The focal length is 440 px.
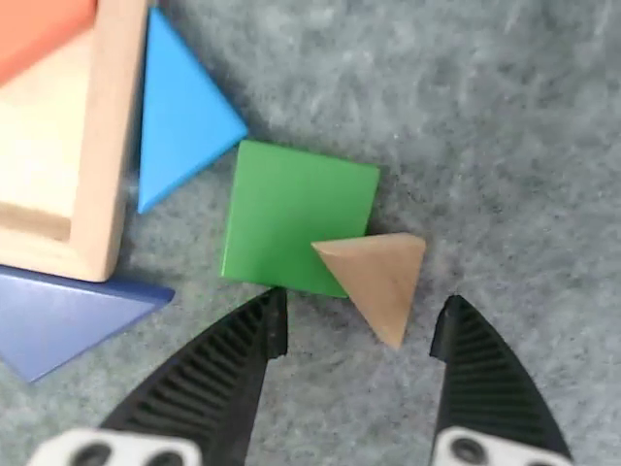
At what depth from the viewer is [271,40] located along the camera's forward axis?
0.110 m

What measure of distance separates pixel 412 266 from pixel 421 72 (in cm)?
5.1

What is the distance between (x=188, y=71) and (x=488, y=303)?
0.107m

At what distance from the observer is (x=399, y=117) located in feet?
0.384

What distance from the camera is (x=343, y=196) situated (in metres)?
0.115

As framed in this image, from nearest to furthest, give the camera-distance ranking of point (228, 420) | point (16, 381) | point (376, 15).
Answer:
point (228, 420), point (376, 15), point (16, 381)

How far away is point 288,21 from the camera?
10.9 centimetres

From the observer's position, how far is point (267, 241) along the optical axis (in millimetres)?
118

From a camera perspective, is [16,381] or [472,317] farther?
[16,381]

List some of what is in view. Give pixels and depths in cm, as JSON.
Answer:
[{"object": "plain wooden triangle", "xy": [377, 277], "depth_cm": 11.6}, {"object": "blue triangle", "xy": [179, 116], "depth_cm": 10.8}, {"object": "purple triangle", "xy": [58, 311], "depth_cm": 11.9}, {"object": "green square", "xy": [299, 216], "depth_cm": 11.6}]

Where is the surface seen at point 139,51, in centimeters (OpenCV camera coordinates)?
(-3.9, -4.1, 10.3)

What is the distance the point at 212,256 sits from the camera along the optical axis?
0.410ft

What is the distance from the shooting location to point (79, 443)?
0.073m

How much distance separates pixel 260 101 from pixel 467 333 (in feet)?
0.252

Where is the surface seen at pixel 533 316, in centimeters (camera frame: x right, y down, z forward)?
(7.1, 2.8, 13.8)

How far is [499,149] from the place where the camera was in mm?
122

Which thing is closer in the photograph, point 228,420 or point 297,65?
point 228,420

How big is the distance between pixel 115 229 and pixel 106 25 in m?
0.049
